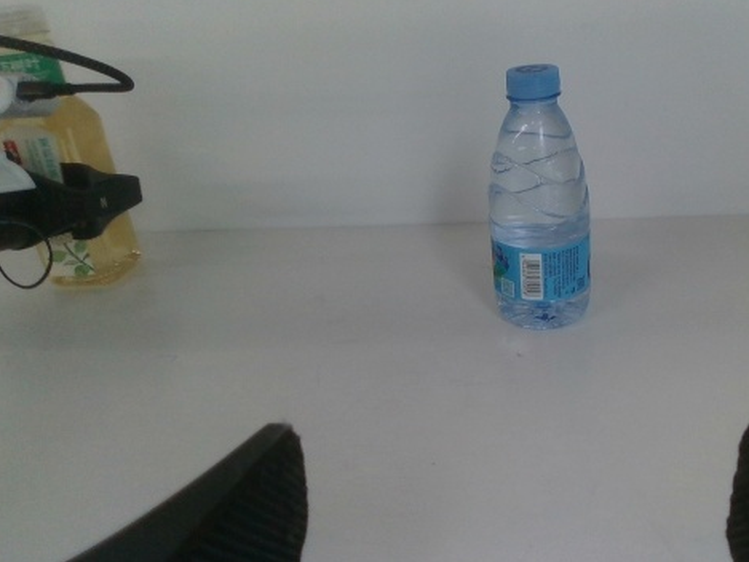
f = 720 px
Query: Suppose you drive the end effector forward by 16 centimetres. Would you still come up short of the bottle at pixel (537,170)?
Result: yes
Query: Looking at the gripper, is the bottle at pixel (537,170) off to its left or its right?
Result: right
